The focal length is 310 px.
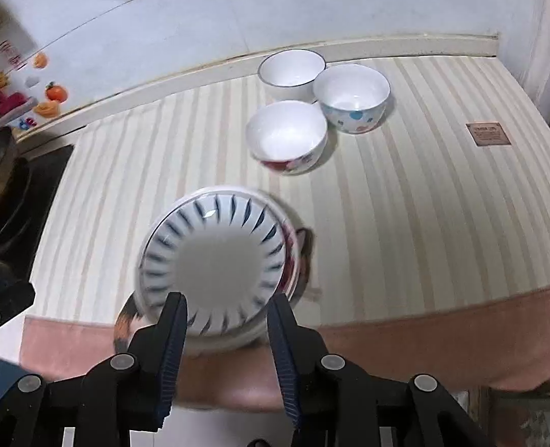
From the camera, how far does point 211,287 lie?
0.356 m

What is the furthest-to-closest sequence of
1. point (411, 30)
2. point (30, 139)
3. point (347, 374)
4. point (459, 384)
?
point (30, 139) → point (411, 30) → point (459, 384) → point (347, 374)

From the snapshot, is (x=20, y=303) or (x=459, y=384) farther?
(x=459, y=384)

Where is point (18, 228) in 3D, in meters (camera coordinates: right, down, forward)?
(-0.522, 0.012, 0.492)

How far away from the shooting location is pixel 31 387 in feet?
0.173

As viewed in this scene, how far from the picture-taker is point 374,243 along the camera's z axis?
367mm

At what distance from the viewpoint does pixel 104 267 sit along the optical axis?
1.384ft

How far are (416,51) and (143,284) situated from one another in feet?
2.054

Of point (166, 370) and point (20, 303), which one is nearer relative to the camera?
point (166, 370)

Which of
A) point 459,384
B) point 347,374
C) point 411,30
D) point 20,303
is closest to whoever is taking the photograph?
point 347,374

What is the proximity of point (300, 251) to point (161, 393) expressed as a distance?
317 millimetres

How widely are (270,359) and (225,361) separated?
0.052m

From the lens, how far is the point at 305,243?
1.257 feet

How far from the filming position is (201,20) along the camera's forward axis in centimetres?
46.2

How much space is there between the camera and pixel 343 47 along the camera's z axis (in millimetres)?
517

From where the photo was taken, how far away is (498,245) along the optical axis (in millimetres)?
329

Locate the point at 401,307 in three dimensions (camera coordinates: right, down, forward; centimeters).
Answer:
(14.4, 9.2, 32.5)

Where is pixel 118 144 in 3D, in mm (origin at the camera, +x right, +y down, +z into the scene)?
(-307, -159, 556)

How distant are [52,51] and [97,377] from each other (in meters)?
0.671

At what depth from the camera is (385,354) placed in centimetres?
30.4

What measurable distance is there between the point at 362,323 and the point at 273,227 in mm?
148

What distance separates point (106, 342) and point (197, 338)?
0.527 ft

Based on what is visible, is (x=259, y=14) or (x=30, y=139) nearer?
(x=259, y=14)
